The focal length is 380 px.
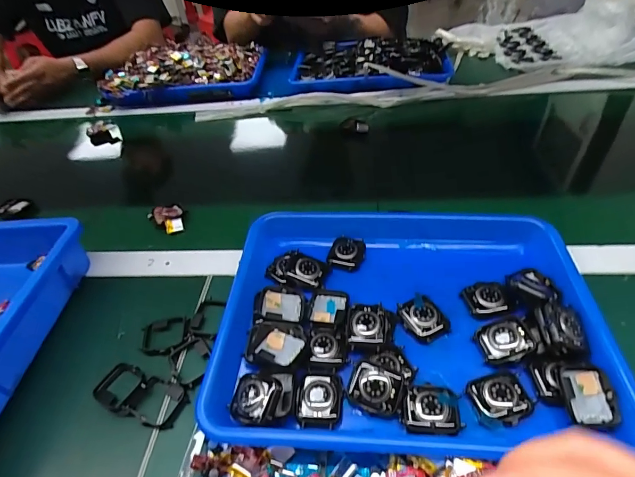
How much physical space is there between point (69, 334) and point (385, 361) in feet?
1.17

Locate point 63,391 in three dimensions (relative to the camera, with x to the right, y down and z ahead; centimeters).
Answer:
(-28.2, 17.0, 42.9)

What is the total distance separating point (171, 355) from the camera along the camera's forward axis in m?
0.37

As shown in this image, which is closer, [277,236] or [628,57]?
[277,236]

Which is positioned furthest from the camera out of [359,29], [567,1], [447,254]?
[567,1]

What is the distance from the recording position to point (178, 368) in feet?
1.22

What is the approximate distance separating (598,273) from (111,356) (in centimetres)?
58.0

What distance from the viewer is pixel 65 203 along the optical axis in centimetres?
110.5

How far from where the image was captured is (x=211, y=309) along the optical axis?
41.3 centimetres

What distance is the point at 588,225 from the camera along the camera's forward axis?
71.99 inches

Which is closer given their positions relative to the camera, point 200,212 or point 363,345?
point 363,345

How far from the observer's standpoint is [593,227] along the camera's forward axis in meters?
1.81

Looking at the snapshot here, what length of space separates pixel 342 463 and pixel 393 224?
248 mm

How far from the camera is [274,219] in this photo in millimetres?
430

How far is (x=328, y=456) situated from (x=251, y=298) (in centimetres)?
15.8

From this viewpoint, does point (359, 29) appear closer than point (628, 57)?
No

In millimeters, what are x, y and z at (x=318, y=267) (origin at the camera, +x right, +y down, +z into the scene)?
(1, 30, 396)

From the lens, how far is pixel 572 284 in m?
0.35

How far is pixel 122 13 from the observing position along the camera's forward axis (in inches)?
40.45

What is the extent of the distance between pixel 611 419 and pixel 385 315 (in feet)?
0.59

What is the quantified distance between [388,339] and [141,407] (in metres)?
0.23

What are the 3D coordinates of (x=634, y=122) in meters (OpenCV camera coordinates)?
(1.193, -0.436, 1.423)

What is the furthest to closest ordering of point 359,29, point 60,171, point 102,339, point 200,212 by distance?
point 60,171
point 359,29
point 200,212
point 102,339
